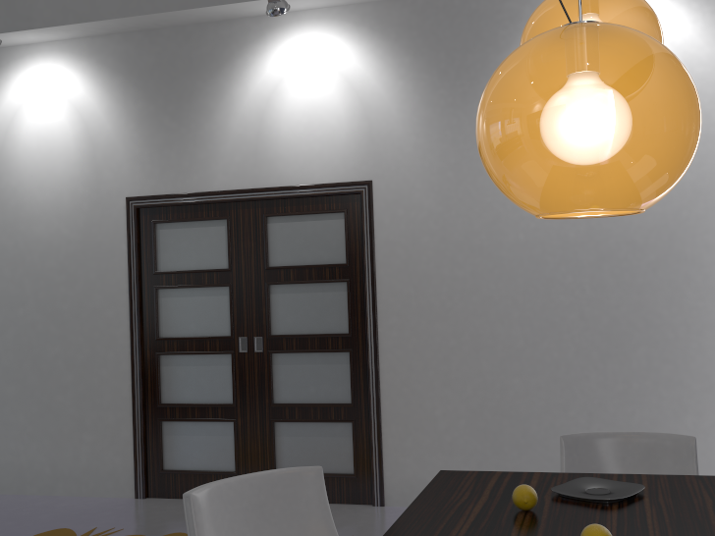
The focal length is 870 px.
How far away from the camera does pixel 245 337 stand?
19.0 feet

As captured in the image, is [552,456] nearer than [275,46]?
Yes

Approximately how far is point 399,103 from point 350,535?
8.60 ft

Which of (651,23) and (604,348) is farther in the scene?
(604,348)

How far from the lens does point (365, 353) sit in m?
5.57

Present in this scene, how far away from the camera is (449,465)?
539 cm

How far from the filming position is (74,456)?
615 cm

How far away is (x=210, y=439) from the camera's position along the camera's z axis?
232 inches

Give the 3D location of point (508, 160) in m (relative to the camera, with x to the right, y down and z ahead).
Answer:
(0.23, -0.17, 1.33)

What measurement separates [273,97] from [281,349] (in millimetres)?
1658

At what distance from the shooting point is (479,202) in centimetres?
533

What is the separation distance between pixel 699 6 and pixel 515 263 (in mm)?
1834

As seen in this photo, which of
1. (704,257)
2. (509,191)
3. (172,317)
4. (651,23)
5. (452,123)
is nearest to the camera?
(509,191)

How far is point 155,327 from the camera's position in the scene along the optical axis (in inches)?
236

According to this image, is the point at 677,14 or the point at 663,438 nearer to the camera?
the point at 663,438

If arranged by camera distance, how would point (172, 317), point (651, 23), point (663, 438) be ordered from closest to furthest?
1. point (651, 23)
2. point (663, 438)
3. point (172, 317)

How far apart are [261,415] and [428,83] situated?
2407mm

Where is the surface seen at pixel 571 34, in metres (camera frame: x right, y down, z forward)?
(0.32, -0.35, 1.30)

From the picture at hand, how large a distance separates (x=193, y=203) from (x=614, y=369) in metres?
2.92

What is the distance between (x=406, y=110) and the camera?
17.9ft

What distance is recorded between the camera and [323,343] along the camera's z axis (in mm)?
5647

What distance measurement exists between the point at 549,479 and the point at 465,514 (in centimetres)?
47

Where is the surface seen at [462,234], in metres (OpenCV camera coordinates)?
(0.65, -0.21, 5.37)
